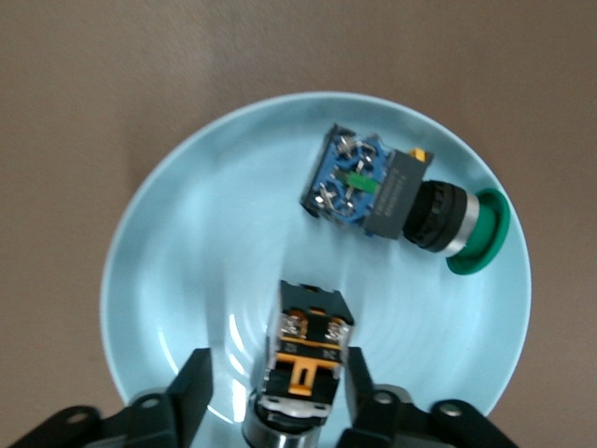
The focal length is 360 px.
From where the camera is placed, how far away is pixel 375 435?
0.089 meters

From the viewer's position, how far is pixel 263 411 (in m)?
0.137

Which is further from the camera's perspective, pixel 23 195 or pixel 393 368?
pixel 393 368

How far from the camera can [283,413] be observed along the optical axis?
13.4 cm

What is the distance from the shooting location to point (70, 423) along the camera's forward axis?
0.334ft

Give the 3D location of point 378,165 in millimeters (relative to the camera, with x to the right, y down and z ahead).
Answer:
(28, -23, 133)

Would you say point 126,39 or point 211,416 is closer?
point 126,39

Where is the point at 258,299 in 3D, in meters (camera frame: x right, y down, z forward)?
(-0.020, 0.033, 0.168)

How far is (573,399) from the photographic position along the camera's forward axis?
19.5cm

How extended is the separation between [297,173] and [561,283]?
0.478 feet

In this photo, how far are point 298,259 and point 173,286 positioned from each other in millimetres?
58

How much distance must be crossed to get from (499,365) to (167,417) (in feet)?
0.491

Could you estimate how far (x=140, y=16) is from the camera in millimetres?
146

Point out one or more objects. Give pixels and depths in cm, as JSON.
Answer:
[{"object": "orange switch", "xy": [300, 359], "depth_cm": 13.2}, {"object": "blue plate", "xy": [168, 279], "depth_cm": 16.2}]

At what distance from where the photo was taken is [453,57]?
15.9 cm

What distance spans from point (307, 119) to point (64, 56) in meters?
0.102

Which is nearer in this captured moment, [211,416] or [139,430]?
[139,430]

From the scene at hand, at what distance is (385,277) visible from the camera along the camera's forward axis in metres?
0.171
